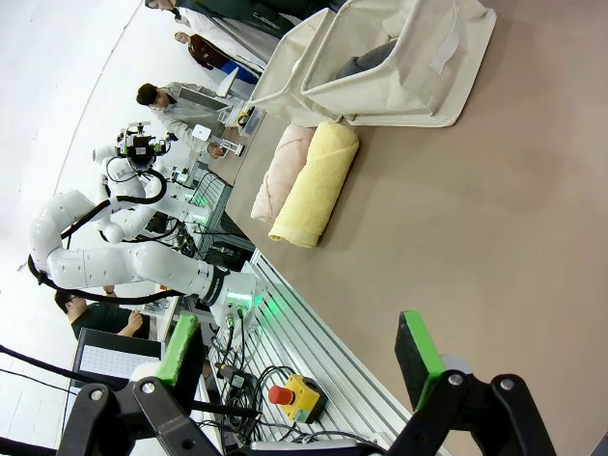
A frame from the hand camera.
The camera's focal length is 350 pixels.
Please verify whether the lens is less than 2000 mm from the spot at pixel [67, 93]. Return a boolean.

false

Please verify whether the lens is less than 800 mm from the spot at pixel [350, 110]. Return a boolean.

true

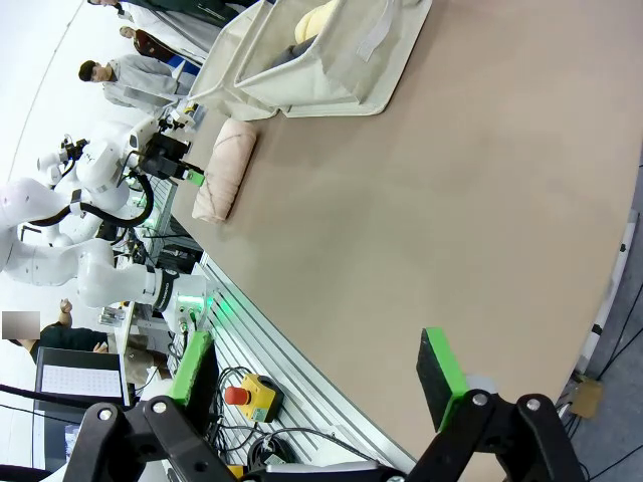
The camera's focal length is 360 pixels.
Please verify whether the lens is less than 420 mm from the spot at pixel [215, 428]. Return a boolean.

false

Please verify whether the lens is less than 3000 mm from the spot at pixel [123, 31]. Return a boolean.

false

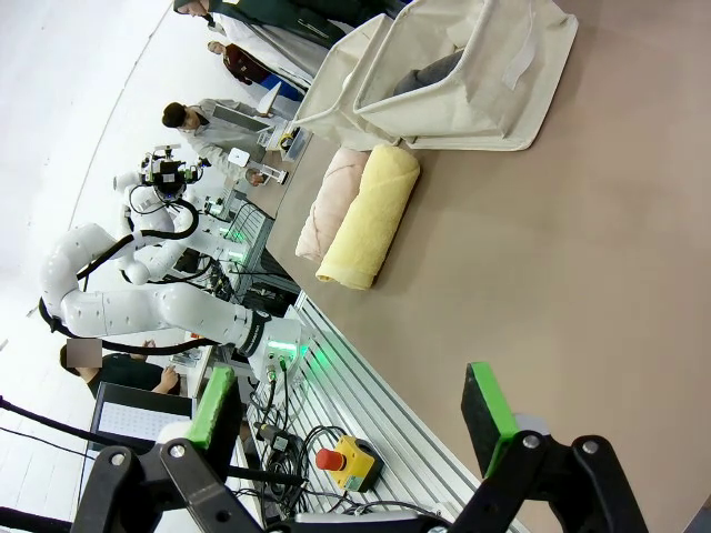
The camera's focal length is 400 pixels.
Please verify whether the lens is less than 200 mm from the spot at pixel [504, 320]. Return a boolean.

false

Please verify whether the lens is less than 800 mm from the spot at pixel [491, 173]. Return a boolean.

true

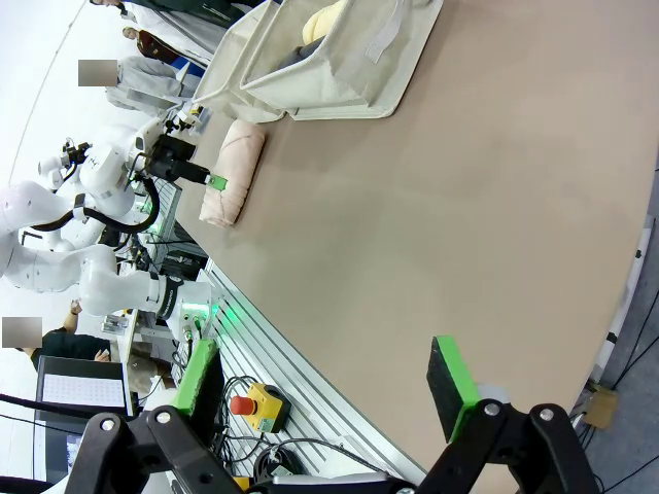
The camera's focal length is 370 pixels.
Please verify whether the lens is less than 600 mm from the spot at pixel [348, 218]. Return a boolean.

true

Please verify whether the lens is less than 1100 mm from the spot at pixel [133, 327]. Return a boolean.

false

